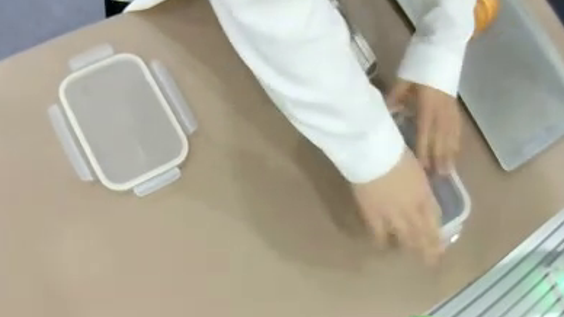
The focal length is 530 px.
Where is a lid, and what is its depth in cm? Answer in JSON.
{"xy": [128, 131], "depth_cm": 69.8}
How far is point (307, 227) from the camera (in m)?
0.717
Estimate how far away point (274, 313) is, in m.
0.673
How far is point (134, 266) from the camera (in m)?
0.653
